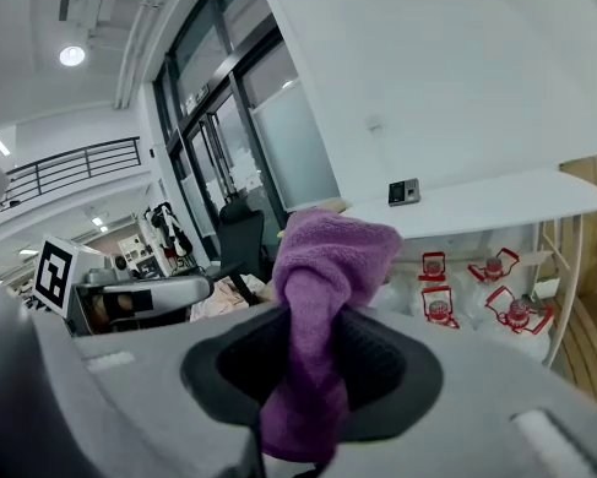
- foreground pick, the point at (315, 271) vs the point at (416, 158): the point at (315, 271)
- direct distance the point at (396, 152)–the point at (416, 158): 128 mm
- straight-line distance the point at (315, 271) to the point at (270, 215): 2269 mm
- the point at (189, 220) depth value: 3695 mm
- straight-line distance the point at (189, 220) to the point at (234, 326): 4321 mm
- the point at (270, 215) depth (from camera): 2318 mm
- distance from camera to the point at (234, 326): 77 mm
